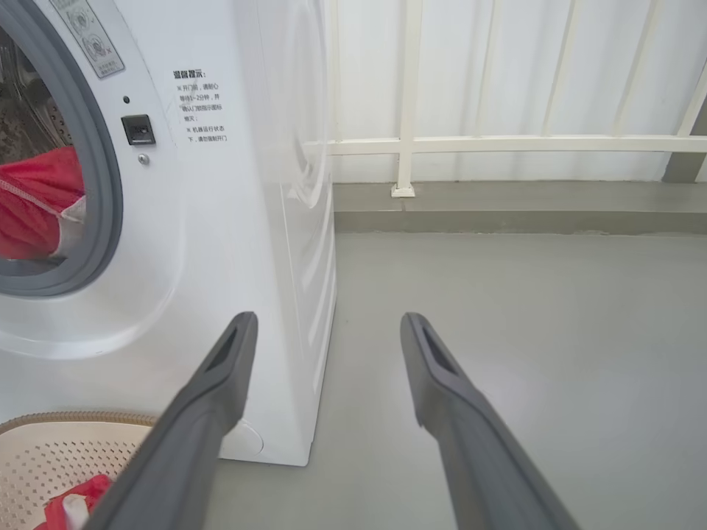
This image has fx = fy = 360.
the depth at the machine at (214, 221) in centimeters? -> 29.7 cm or so.
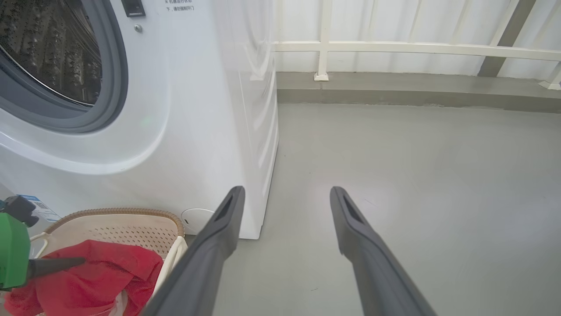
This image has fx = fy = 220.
the depth at the washing machine at (197, 110) in centimeters? -> 29.5 cm or so.
